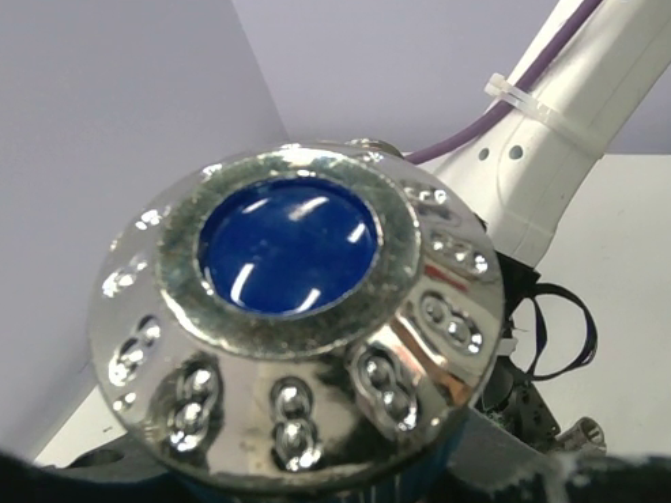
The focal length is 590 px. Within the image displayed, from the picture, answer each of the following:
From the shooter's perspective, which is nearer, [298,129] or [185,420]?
[185,420]

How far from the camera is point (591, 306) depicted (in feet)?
1.975

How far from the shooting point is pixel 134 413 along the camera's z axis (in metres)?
0.063

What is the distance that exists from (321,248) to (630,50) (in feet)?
0.871

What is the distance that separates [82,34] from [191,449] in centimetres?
80.9

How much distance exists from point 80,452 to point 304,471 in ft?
2.375

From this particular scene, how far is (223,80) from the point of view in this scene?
3.190 ft

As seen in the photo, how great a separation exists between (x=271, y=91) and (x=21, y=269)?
0.540 meters

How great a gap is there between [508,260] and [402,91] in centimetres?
68.1

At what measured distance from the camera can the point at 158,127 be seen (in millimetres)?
867

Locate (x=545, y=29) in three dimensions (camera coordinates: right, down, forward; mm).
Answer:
(105, -111, 294)

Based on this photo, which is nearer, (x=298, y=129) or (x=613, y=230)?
(x=613, y=230)

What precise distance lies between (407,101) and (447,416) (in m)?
0.924

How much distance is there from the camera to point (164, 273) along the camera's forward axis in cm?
7.1

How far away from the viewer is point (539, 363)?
569 millimetres

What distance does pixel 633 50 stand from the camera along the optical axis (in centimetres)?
27.6

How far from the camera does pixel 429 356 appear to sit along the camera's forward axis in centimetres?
6.3

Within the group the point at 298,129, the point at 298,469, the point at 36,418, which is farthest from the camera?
the point at 298,129

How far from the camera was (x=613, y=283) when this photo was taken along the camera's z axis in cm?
61.6

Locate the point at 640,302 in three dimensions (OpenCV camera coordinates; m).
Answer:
(0.312, 0.052, 0.587)

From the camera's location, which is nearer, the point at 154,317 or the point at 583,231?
the point at 154,317

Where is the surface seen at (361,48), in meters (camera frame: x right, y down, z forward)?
(0.040, -0.310, 0.917)

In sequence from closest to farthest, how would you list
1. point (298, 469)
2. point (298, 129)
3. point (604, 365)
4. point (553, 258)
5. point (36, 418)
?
1. point (298, 469)
2. point (604, 365)
3. point (553, 258)
4. point (36, 418)
5. point (298, 129)
